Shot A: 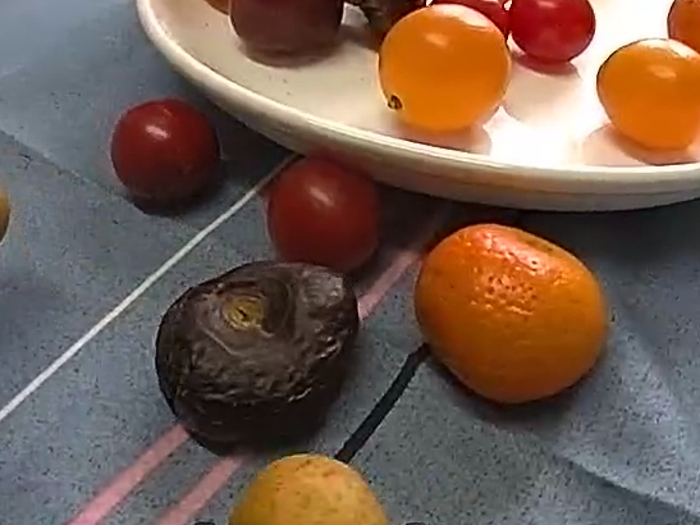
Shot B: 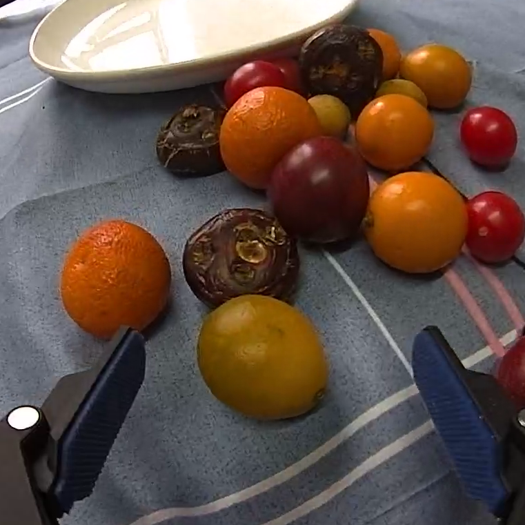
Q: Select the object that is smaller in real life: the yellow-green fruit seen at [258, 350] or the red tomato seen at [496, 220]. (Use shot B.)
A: red tomato
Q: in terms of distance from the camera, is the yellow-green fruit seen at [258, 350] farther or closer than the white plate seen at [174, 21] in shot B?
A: closer
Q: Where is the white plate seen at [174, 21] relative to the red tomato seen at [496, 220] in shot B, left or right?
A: left
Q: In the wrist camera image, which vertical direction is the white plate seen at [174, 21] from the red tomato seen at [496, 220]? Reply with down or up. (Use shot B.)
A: up
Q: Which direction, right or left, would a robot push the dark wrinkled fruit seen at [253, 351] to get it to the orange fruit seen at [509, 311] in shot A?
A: right
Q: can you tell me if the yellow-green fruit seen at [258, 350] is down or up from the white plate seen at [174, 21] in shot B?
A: down
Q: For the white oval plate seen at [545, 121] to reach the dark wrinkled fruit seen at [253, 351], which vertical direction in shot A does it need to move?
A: down
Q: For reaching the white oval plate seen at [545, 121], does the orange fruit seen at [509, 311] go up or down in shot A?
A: up
